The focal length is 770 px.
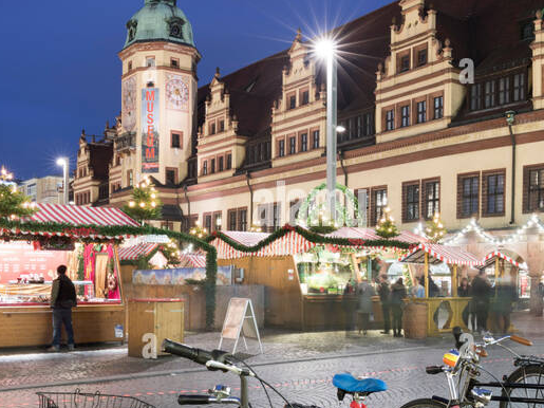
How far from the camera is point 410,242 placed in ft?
79.5

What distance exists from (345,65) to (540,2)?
15582mm

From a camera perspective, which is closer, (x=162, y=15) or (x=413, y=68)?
(x=413, y=68)

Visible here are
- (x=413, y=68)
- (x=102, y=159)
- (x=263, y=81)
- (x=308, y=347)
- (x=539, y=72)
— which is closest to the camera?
(x=308, y=347)

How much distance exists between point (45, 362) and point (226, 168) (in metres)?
40.9

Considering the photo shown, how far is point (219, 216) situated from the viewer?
55203 millimetres

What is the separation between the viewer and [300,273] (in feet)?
81.2

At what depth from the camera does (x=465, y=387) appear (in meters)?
4.07

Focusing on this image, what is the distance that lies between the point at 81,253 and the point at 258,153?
3519 cm

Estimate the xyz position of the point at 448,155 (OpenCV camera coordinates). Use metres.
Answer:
(8.69, -2.34, 37.70)

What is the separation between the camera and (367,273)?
26.5 metres

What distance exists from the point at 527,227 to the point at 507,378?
94.3 ft

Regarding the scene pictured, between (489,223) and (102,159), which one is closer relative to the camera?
(489,223)

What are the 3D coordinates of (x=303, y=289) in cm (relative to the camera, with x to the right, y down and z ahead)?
(94, 251, 2244)

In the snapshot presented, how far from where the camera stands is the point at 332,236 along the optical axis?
2285 centimetres

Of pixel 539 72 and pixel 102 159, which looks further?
pixel 102 159

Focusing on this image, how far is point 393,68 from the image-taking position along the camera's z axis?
1638 inches

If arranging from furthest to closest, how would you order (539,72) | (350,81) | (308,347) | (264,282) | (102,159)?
1. (102,159)
2. (350,81)
3. (539,72)
4. (264,282)
5. (308,347)

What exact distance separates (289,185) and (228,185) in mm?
7346

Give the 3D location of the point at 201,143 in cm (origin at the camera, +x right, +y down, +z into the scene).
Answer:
(-515, -439, 5732)

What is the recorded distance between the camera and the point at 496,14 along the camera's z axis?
39970 millimetres

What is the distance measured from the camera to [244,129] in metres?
54.8

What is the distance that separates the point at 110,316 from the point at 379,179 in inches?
1044
